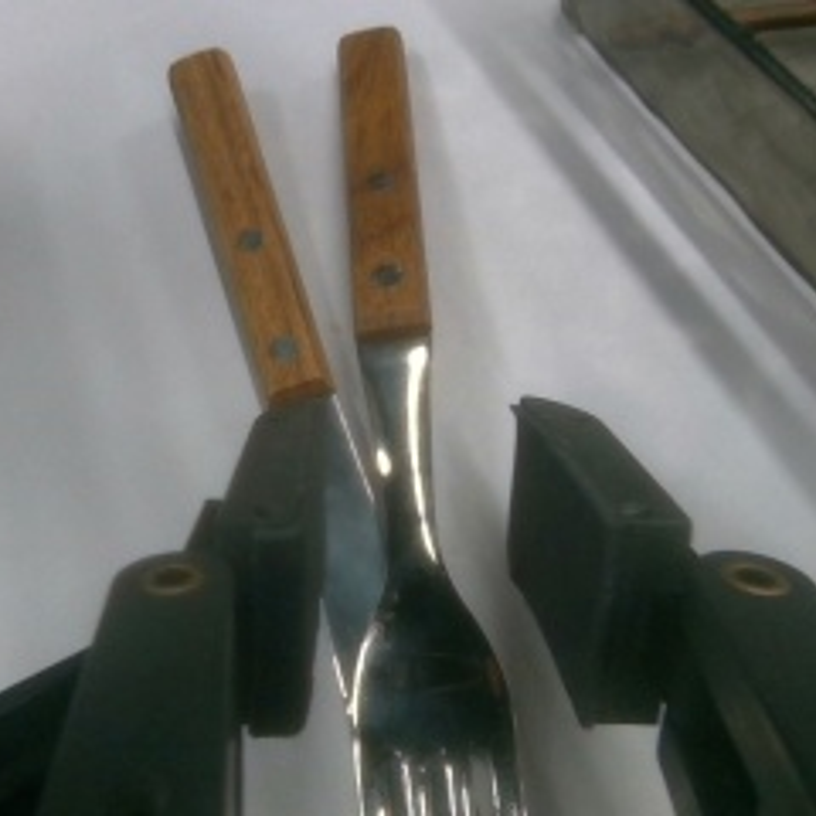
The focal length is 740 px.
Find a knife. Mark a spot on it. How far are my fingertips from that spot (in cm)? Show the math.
Where the fingertips would meet: pixel (411, 451), depth ≈ 11.2 cm
Knife: pixel (239, 215), depth ≈ 15.6 cm
Ahead = object depth − fingertip depth = 15.6 − 11.2 = 4.4 cm
Right of the fingertips ≈ -3.3 cm
Down from the fingertips ≈ -4.7 cm
Distance = √(ahead² + right² + down²) = √(4.4² + (-3.3)² + (-4.7)²) = 7.2 cm
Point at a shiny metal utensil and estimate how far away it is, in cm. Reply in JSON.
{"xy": [430, 712], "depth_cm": 11.0}
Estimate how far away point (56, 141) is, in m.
0.194
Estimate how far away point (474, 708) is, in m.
0.108
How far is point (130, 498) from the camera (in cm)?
14.2
